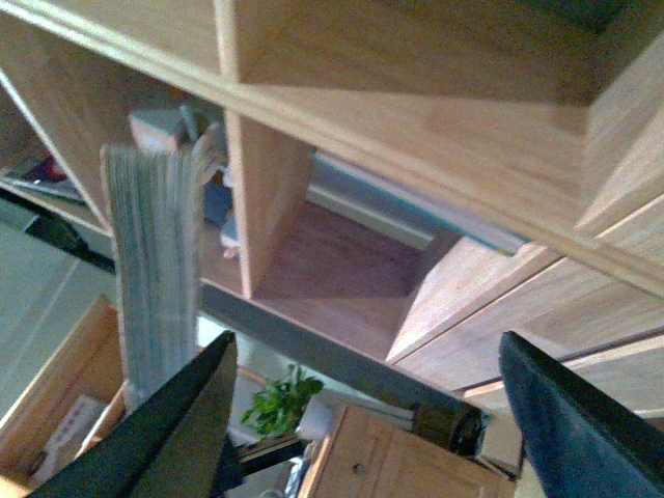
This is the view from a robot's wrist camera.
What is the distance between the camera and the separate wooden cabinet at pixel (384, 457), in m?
1.502
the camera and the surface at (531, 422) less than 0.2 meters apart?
Yes
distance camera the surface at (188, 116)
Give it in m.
0.587
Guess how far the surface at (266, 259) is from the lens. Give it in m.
0.851
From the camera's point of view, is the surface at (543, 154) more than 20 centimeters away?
Yes
